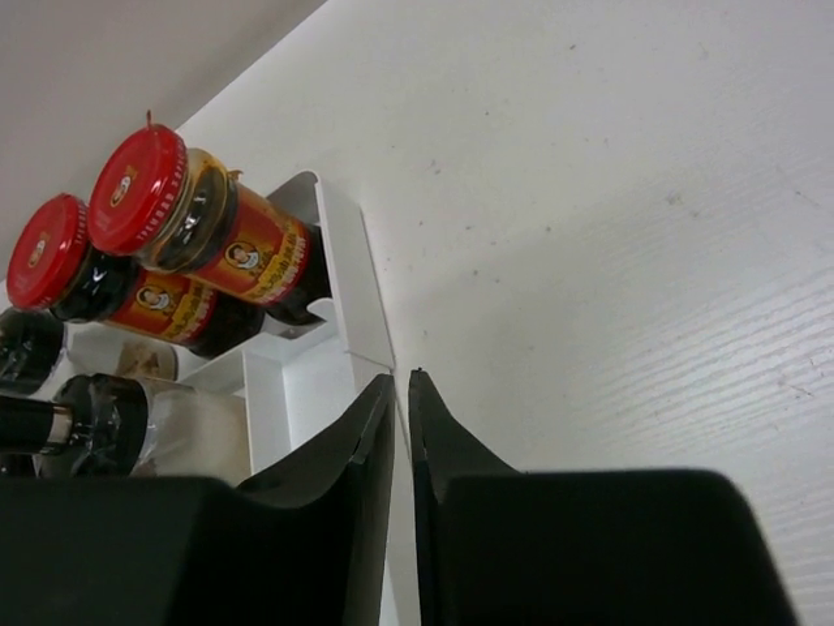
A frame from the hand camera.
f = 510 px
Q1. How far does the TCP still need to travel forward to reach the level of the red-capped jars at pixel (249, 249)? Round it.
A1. The red-capped jars at pixel (249, 249) is 12 cm ahead.

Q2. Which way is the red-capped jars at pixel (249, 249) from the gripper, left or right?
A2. Left, judging by the image.

